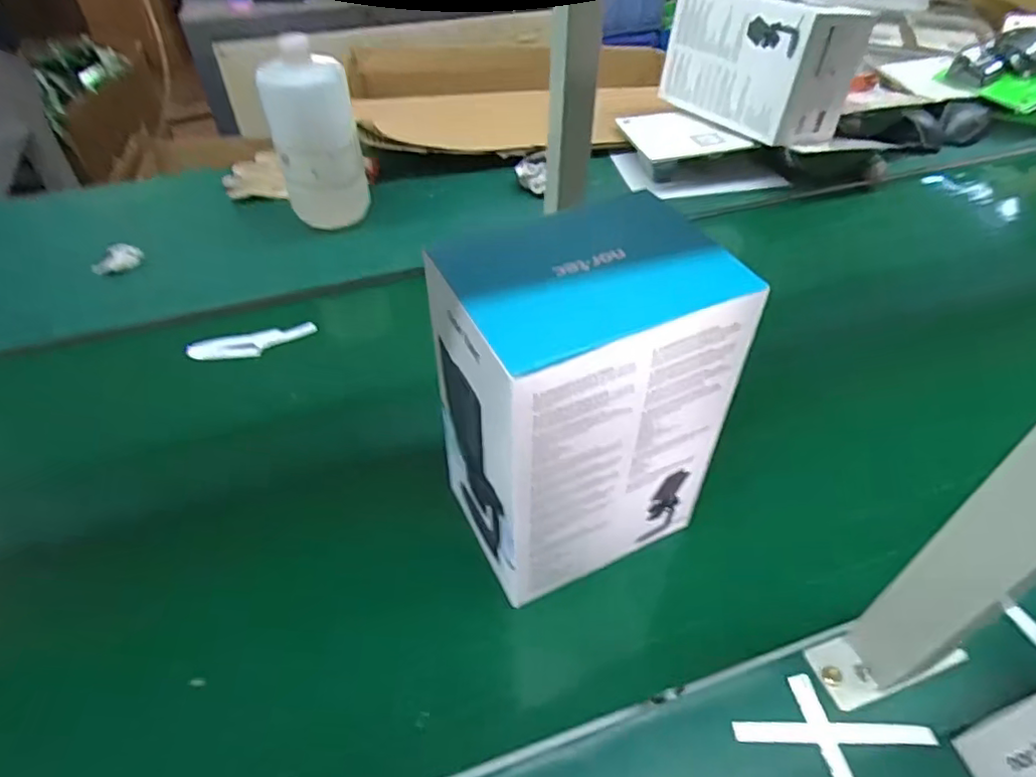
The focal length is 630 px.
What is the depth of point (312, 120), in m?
0.69
